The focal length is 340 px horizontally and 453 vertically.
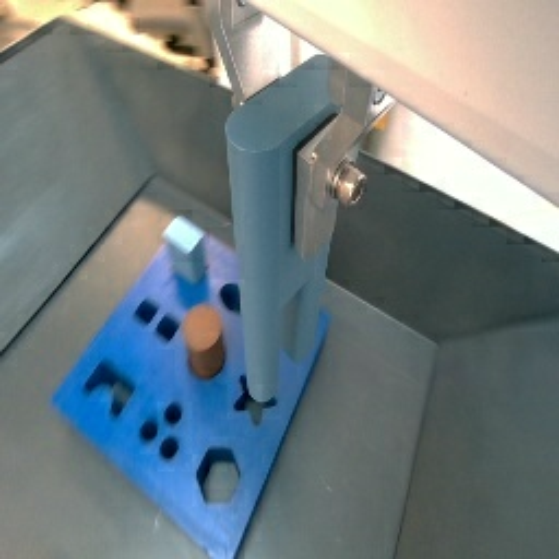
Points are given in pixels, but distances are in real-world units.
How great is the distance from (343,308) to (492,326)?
7.20 inches

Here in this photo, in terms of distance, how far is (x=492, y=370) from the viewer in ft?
1.274

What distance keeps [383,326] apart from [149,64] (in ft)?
1.414

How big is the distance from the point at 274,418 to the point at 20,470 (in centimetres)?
28.5

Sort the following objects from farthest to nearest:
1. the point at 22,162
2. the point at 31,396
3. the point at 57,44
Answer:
the point at 57,44 > the point at 22,162 > the point at 31,396

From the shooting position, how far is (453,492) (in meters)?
0.345

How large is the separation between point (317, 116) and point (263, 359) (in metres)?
0.108

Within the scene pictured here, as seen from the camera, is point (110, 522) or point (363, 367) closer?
point (110, 522)

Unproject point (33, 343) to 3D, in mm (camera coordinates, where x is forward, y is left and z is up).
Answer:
(439, 311, -63)

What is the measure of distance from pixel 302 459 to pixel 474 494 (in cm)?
17.5

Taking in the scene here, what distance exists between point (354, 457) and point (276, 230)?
32.6 cm

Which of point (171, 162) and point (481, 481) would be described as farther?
point (171, 162)

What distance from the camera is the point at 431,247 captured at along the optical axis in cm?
41.0

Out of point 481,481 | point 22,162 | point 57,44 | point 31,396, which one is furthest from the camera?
point 57,44

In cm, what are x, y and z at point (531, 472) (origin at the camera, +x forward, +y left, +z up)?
(30.9, -23.7, -13.3)

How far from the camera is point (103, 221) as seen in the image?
0.519 m

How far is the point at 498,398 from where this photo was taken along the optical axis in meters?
0.365

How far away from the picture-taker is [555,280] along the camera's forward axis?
0.358 metres

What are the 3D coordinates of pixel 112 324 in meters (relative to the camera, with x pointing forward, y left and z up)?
(0.401, 0.190, -0.040)

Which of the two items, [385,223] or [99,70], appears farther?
[99,70]

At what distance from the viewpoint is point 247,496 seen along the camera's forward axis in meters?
0.328

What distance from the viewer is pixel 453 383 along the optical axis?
414mm

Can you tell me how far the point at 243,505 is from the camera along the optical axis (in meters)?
0.324
